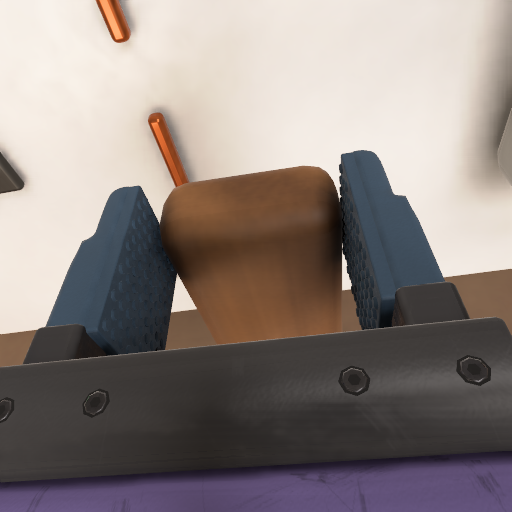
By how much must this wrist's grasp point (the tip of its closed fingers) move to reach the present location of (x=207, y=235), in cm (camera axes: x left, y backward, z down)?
(1.2, 1.2, 0.8)

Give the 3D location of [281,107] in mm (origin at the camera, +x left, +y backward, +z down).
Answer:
(-22, -342, -130)

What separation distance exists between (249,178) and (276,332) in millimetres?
69

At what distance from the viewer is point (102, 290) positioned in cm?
9.3

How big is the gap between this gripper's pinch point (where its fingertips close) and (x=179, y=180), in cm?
26.7

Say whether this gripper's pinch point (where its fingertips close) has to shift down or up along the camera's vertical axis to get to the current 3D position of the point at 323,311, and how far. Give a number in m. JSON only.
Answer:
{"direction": "down", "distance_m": 0.035}

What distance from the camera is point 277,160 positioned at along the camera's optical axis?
1.257 ft

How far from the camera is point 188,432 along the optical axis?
0.197ft

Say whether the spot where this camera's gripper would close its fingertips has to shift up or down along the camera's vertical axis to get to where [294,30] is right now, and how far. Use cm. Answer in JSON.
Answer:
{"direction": "up", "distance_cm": 15.8}

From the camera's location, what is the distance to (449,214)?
1.455 feet

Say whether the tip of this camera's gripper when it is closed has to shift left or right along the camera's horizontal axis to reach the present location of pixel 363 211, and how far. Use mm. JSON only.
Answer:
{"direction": "right", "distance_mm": 29}

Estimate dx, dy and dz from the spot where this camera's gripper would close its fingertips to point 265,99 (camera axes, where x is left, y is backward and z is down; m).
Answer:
(-0.011, -0.206, -0.121)

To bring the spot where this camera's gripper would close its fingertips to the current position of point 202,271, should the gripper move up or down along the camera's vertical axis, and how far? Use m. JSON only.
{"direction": "down", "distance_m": 0.019}

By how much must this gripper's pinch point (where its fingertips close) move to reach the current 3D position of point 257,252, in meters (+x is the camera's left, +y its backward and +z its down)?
(-0.003, 0.008, 0.013)

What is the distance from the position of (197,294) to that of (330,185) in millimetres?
61

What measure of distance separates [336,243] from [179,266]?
5.2 cm

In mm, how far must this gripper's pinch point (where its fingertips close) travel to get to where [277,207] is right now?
17

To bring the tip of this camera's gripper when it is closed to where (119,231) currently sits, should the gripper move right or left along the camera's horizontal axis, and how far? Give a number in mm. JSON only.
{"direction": "left", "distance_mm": 35}

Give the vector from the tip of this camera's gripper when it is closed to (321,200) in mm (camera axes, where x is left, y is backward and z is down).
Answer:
(-22, 14, -3)

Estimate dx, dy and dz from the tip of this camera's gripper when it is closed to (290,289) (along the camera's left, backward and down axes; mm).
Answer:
(-15, -8, 26)
